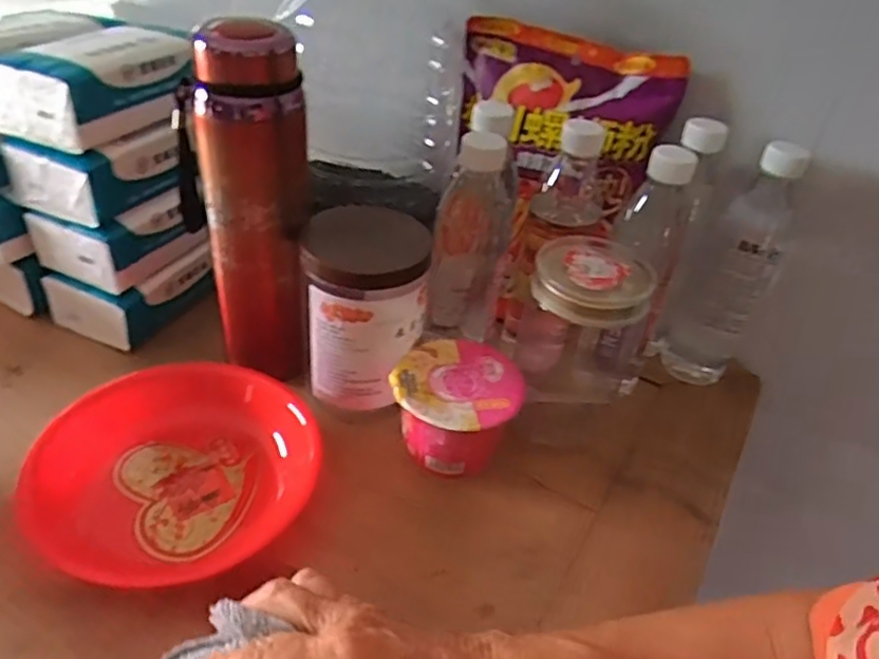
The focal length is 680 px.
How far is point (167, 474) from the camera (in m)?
0.454
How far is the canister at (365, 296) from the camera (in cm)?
53.7
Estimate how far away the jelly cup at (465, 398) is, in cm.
52.8
